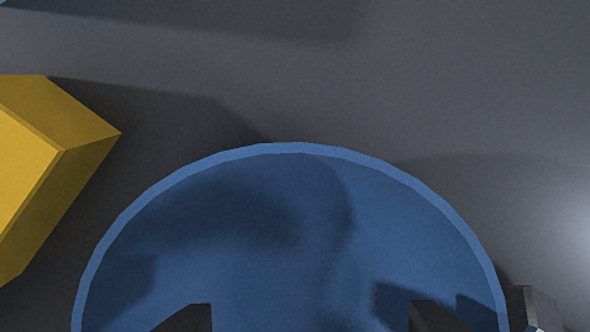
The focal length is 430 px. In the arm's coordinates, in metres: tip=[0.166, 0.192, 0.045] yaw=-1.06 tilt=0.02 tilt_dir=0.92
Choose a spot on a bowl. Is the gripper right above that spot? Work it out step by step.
Bowl: at (286, 268)
Going straight down, the gripper lands at: (310, 271)
Gap right in the image ≈ -0.009 m
Gap up in the image ≈ 0.002 m
Image right, in the arm's axes = (cos(yaw), sin(yaw)) = (cos(-1.06), sin(-1.06)) = (0.489, -0.872)
Image up, in the arm's axes = (-sin(yaw), cos(yaw)) = (0.872, 0.489)
Move = gap right · image right + gap up · image up = -0.009 · (0.489, -0.872) + 0.002 · (0.872, 0.489) = (-0.003, 0.009) m
Target = tip + move = (0.166, 0.192) + (-0.003, 0.009) = (0.163, 0.201) m
Length of the move = √((-0.003)² + 0.009²) = 0.009 m
Lined up (within 0.02 m)? 0.009 < 0.02, so yes
